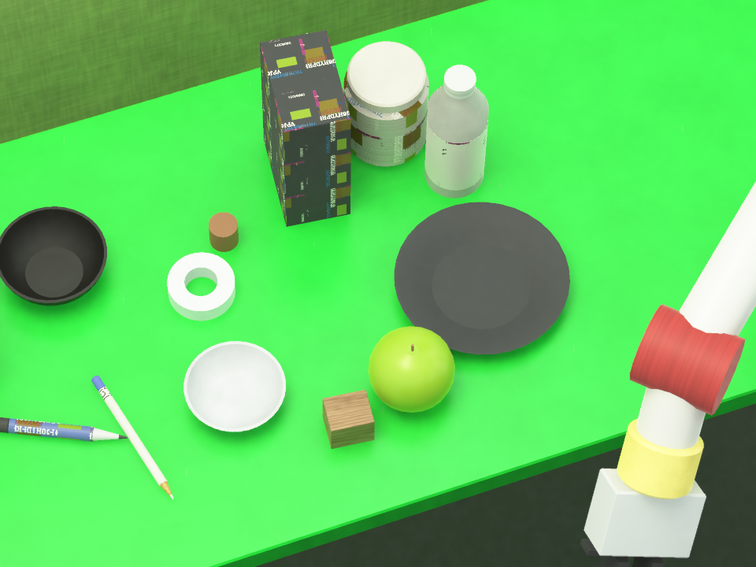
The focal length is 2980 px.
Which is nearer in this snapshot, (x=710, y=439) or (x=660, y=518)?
(x=660, y=518)

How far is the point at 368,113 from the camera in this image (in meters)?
2.864

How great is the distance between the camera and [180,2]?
3198mm

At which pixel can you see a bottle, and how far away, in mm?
(456, 135), 2826 mm

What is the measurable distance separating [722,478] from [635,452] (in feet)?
3.895

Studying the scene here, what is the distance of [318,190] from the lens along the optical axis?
2862 millimetres

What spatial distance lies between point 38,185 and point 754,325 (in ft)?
2.331

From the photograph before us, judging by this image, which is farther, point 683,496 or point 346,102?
point 346,102

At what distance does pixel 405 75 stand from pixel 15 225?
1.315ft

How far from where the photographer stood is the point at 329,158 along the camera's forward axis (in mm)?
2817

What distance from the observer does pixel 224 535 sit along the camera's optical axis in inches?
107.99

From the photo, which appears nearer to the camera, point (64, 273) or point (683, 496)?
point (683, 496)

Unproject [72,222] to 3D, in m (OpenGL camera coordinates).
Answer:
(-0.295, 0.059, -2.877)

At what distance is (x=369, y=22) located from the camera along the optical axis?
11.022 feet

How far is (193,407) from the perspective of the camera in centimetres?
277.9

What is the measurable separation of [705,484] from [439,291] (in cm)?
85.8

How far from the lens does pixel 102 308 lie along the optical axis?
286.0cm

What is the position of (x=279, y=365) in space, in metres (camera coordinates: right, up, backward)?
(-0.092, -0.077, -2.801)
